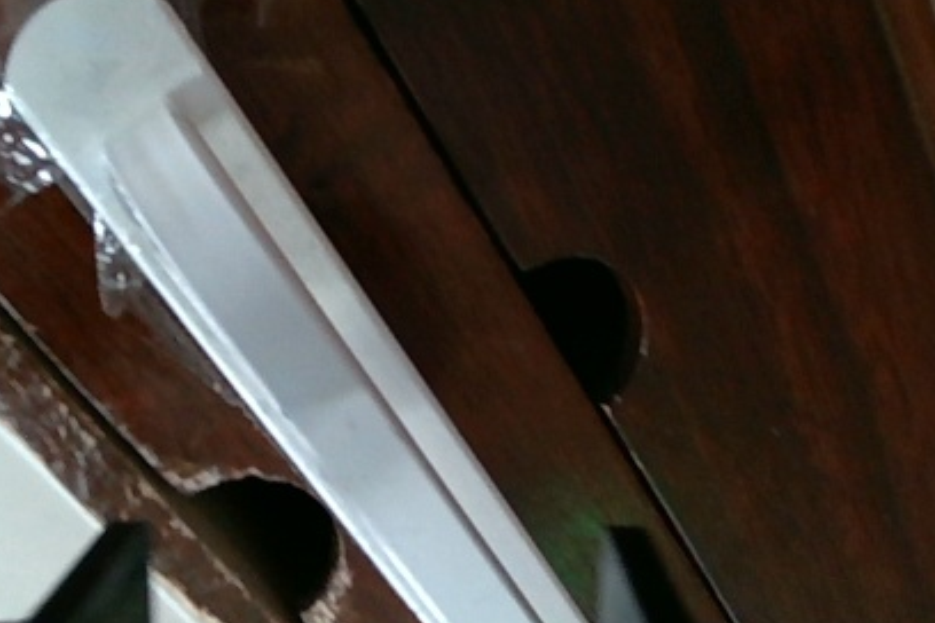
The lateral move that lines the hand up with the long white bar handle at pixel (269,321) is 0.7 in to the left.
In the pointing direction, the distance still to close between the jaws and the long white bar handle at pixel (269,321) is 0.2 in.
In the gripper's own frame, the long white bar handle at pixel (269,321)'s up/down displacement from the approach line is 1.3 in up.
